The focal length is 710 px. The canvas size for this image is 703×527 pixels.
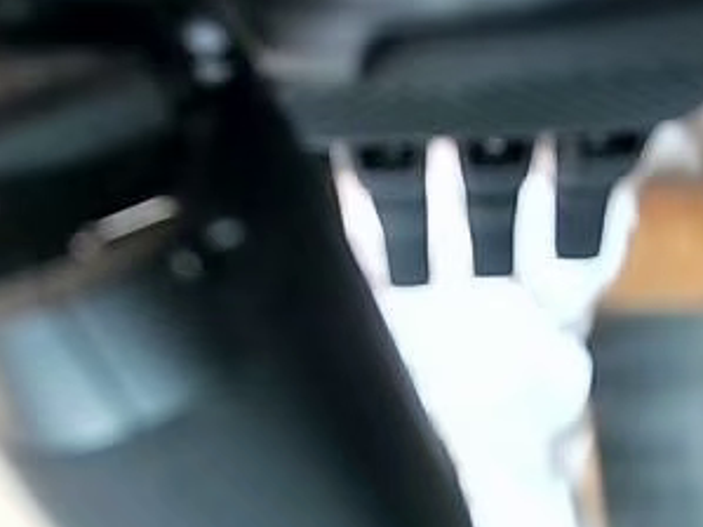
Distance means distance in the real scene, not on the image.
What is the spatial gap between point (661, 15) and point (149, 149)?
4.5 centimetres

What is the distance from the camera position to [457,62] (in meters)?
0.060

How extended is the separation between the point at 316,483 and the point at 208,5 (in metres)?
0.045

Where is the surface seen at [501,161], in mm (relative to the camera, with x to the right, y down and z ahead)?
(31, -21, 145)

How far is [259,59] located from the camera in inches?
2.51

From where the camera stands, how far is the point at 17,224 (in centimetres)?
6.9

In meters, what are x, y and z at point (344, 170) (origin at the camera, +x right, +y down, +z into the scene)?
(-0.001, -0.020, 0.155)

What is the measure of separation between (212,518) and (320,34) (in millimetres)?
45

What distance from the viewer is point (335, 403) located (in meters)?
0.073

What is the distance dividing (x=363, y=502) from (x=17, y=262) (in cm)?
3.9

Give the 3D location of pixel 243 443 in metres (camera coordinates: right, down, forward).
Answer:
(-0.009, 0.016, 0.068)

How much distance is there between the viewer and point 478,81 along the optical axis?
0.213 ft

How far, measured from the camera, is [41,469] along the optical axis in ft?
0.225

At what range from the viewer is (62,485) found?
0.069m

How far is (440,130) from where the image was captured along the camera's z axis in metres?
0.080

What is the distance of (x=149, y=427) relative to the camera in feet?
0.216
